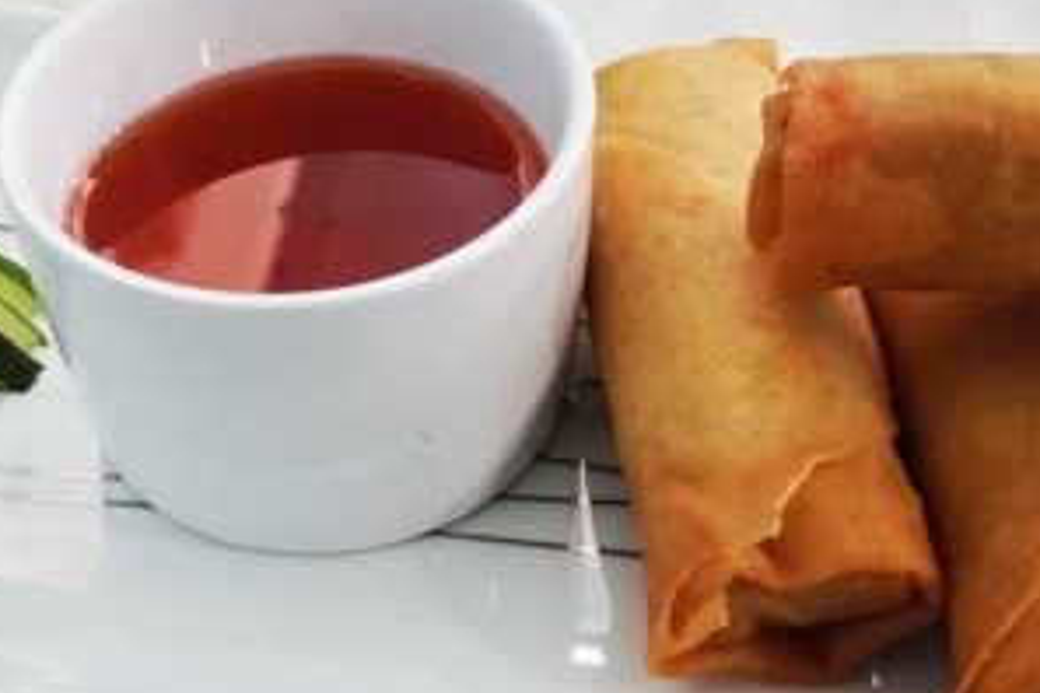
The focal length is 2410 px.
How long is the red dipping sauce physically? In mm, please. -> 52 millimeters
what is distance of the white ceramic dipping cup to the camera
In mm, please. -> 235 millimeters
